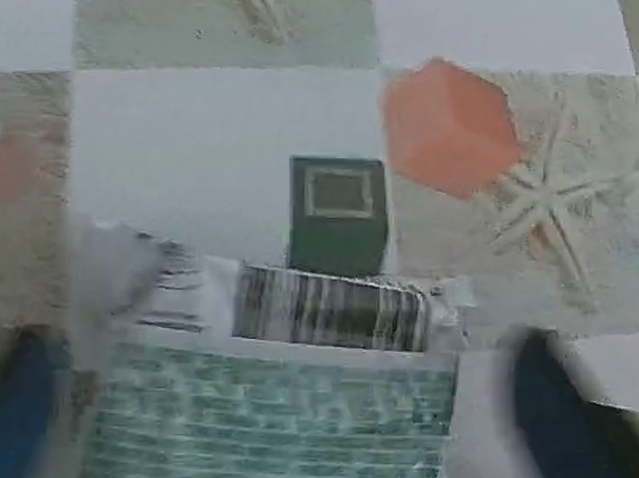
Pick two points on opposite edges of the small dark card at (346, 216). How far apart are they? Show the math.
Physical size ≈ 2.0 cm
Edges: (290, 215), (388, 217)
Size in pixels = sqrt((388 - 290)^2 + (217 - 215)^2) = 98 px
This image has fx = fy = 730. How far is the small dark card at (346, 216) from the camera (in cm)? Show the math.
Distance = focal length * physical size / size in pixels = 730 * 2.0 / 98 = 14.9 cm
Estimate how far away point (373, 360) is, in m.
0.116
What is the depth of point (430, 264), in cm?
14.7
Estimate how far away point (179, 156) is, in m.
0.148
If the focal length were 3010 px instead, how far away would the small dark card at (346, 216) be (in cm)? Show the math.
Distance = focal length * physical size / size in pixels = 3010 * 2.0 / 98 = 61.4 cm
